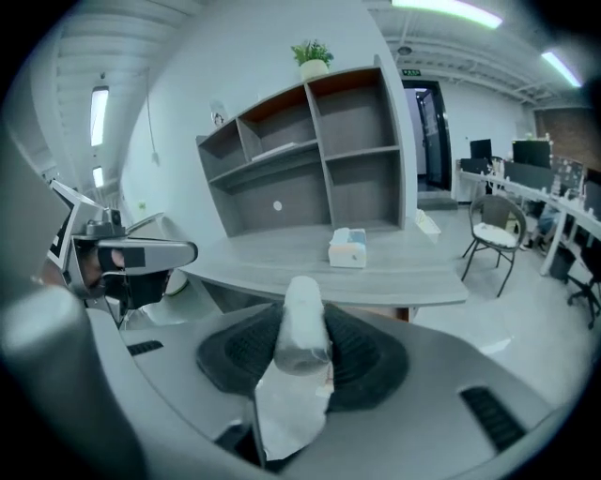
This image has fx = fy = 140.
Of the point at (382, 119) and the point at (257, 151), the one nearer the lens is the point at (382, 119).
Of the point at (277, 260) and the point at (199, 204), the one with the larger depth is the point at (199, 204).
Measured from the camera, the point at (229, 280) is 15.4 inches away.
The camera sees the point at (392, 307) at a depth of 8.5 inches.
